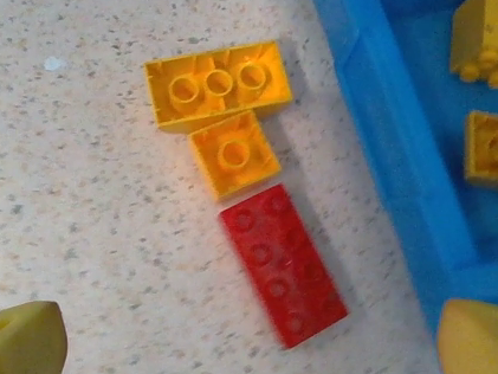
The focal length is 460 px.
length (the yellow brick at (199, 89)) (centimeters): 6.3
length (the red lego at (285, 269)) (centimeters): 6.3
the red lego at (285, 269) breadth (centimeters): 3.0
